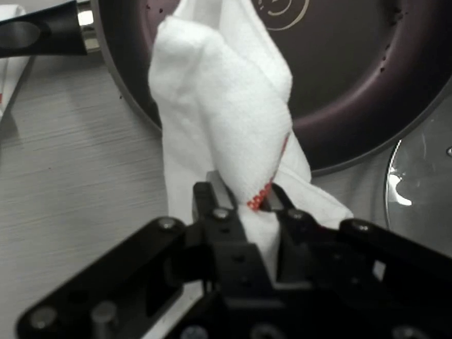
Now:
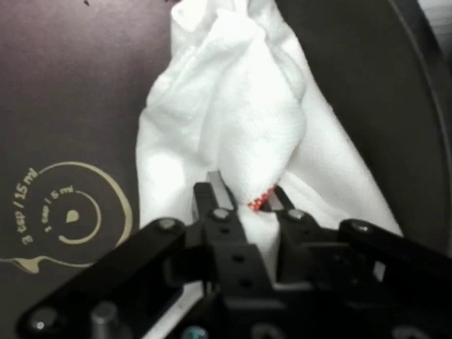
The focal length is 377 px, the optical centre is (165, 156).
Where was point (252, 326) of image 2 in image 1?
on the gripper
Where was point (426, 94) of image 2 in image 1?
out of view
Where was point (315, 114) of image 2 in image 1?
out of view
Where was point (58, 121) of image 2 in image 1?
out of view
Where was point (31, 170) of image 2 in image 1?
out of view
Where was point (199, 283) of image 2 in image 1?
on the gripper
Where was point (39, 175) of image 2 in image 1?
out of view
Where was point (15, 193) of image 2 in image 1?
out of view
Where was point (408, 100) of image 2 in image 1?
out of view
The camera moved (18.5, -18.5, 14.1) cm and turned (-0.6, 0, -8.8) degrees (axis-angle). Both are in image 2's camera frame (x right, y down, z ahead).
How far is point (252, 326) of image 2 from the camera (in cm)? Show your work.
Same point in image 1: it moves with the camera, so can't triangulate
Estimated depth ≈ 7.4 cm
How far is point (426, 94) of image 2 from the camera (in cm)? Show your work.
Same point in image 1: out of view, so can't triangulate
Estimated depth ≈ 12.2 cm
